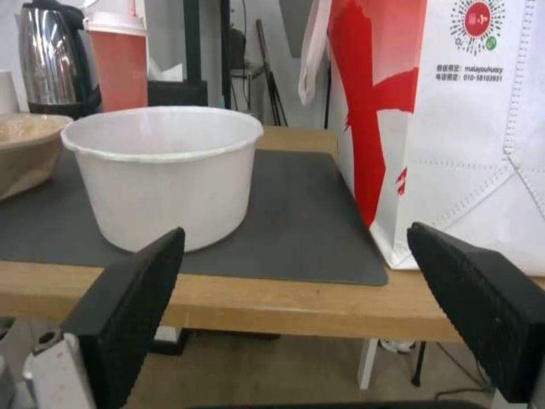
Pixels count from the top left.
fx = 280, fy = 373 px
The distance between the camera and point (100, 320) comes out to 6.8 centimeters.
Looking through the camera, the white bowl seen at (164, 170) is about 25.8 centimeters away.
Along the camera's viewing axis, the bag seen at (453, 114) is 26.8 centimeters out.
From the lens, point (514, 121) is about 26.4 centimeters away.
The camera's distance to point (313, 111) is greater than its distance to point (64, 30) by 249.9 centimeters.
Comparing how far point (236, 374) and point (13, 295) are from the camera, the nearer is point (13, 295).
